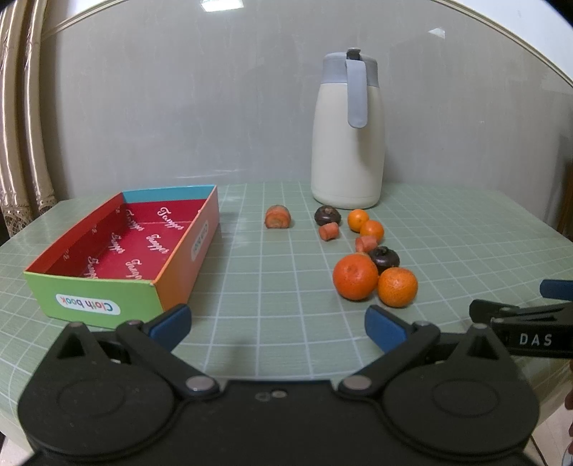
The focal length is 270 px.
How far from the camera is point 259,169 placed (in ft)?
1.951

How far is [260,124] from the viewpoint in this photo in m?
0.547

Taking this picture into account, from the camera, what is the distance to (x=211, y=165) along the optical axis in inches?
23.05

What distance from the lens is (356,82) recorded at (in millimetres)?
305

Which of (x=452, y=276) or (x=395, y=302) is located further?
(x=452, y=276)

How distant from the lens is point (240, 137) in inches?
22.01

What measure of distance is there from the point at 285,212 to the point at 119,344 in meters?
0.305

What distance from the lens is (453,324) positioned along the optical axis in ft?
0.635

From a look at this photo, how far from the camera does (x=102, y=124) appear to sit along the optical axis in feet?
1.693

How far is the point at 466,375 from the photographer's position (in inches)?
2.07

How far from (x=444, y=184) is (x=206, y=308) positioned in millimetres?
675

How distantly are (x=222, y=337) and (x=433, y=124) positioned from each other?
2.181ft

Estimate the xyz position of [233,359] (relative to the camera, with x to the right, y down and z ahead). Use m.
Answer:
(-0.034, 0.084, 0.179)

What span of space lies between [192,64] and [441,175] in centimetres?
67.4

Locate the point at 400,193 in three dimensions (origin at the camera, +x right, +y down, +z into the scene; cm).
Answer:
(26.1, -10.8, 52.5)

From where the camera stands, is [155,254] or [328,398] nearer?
[328,398]

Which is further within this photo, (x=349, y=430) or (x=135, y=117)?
(x=135, y=117)
